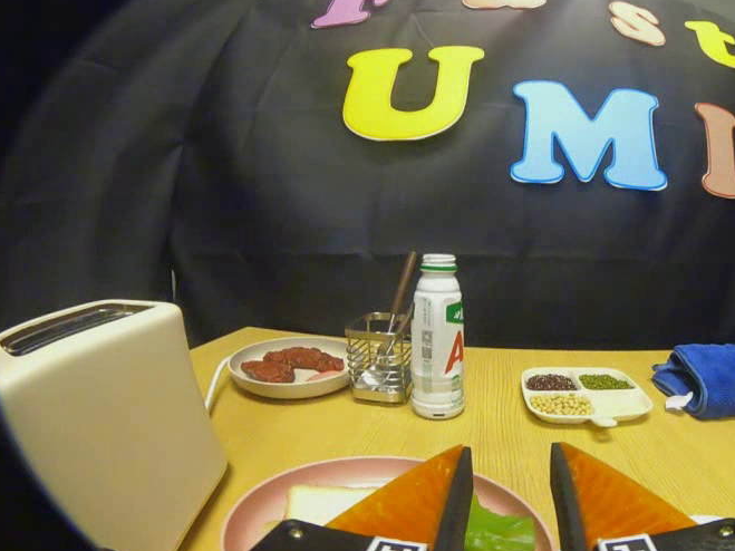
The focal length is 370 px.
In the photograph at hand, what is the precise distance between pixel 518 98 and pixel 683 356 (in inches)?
26.53

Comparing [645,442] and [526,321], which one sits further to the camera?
[526,321]

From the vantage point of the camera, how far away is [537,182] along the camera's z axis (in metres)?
0.663

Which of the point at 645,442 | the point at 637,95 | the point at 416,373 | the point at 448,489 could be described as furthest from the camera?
the point at 637,95

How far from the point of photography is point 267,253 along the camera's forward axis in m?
0.830

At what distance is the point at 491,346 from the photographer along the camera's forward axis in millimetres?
712

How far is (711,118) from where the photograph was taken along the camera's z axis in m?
0.516

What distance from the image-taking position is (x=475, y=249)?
706 millimetres

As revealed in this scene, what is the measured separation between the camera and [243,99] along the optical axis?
83.9 centimetres

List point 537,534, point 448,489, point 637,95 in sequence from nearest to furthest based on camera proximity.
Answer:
point 448,489 < point 537,534 < point 637,95

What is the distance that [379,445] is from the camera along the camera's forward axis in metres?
0.341

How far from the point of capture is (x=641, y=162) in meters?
0.586

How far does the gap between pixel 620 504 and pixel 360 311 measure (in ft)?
2.348

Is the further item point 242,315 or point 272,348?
point 242,315

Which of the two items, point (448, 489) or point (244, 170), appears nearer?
point (448, 489)

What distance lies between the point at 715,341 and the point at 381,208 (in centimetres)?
85.7

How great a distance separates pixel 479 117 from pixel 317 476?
30.03 inches

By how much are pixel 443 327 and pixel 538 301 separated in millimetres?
393

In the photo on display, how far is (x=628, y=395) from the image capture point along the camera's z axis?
34.7 centimetres

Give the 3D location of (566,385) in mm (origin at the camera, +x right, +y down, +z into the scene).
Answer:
(252, 168, 406)

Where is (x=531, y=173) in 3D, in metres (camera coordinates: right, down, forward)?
(0.315, -0.247, 0.665)

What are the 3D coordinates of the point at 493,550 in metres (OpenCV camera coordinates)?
(0.051, 0.178, 0.143)

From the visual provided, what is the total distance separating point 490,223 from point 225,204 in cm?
63.6
